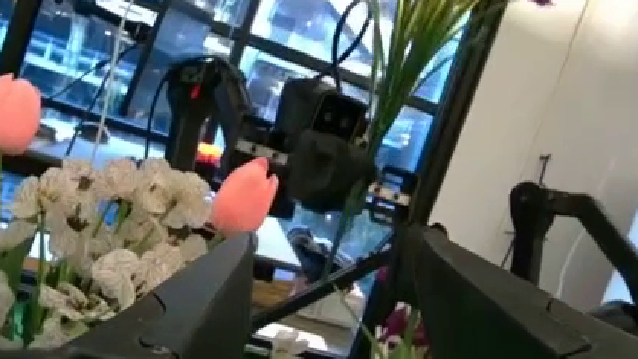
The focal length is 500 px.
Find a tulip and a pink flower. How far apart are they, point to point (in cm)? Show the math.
Tulip: at (246, 193), depth ≈ 29.0 cm
Pink flower: at (8, 110), depth ≈ 29.4 cm
Gap in the image plane ≈ 15.1 cm
Depth gap = 29.4 − 29.0 = 0.4 cm
Total distance = √(gap in the image plane² + depth gap²) = √(15.1² + 0.4²) = 15.1 cm
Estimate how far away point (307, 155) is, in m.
0.414
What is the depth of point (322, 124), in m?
0.461
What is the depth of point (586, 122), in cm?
329.9
